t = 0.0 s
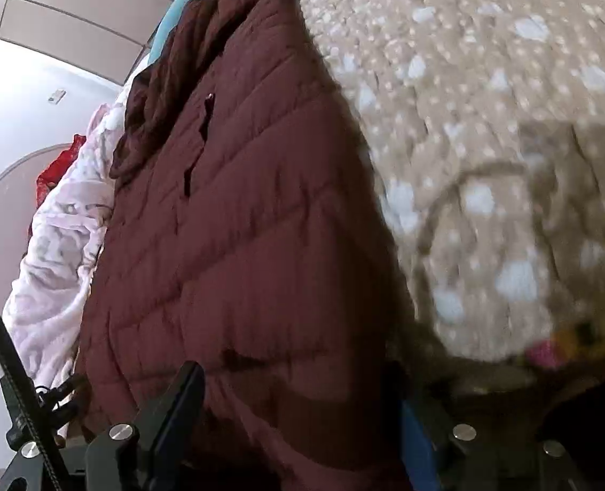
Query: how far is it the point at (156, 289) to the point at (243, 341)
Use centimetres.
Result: 10.7
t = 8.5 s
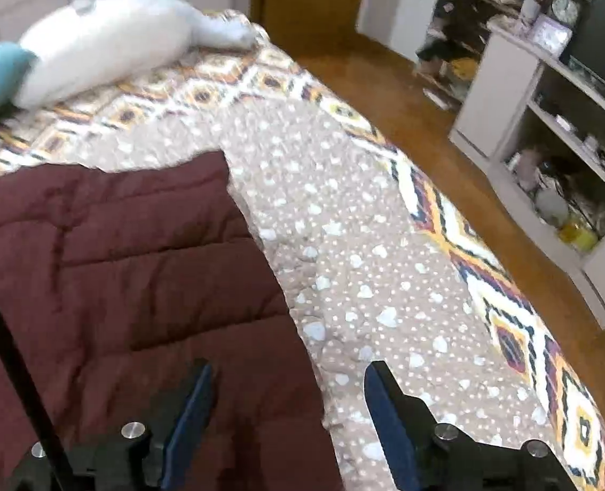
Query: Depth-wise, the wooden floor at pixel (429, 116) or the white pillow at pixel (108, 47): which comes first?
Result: white pillow
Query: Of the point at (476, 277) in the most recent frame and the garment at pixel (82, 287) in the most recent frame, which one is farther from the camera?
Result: point at (476, 277) in the most recent frame
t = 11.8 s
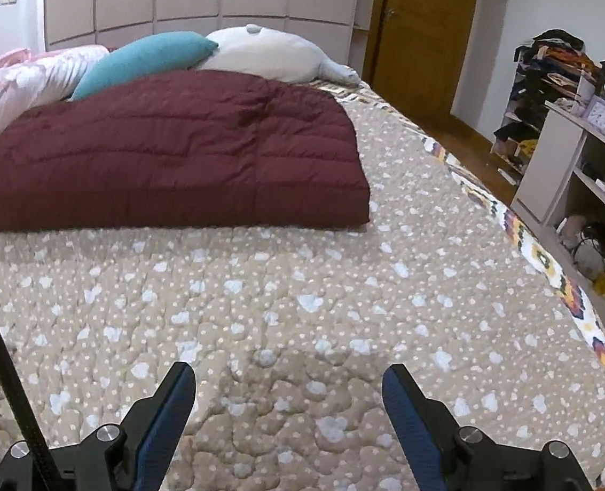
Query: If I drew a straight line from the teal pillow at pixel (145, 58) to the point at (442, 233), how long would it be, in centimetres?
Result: 86.0
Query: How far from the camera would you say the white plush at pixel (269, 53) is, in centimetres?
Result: 82.5
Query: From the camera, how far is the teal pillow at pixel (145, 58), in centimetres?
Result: 72.4
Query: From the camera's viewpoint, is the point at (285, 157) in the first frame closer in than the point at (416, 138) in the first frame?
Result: No.
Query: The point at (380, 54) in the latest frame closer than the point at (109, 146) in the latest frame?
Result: No.
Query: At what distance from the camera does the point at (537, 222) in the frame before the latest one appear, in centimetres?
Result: 116.2
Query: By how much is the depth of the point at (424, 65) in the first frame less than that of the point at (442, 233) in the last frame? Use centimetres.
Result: 22.5
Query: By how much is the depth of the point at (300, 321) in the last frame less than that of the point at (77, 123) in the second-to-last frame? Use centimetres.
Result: 16.4
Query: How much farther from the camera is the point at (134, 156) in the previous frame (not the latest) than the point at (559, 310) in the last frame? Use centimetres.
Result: 7.7
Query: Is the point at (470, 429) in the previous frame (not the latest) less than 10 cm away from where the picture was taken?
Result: No.
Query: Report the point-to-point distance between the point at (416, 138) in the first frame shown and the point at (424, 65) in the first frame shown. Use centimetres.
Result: 3.6
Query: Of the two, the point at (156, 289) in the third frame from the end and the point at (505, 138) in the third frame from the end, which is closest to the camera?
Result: point at (505, 138) in the third frame from the end
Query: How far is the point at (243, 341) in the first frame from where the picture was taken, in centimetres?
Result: 11.9
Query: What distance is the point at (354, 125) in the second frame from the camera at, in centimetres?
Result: 43.6
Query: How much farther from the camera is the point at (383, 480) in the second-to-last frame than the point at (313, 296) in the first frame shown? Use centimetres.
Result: 6.3
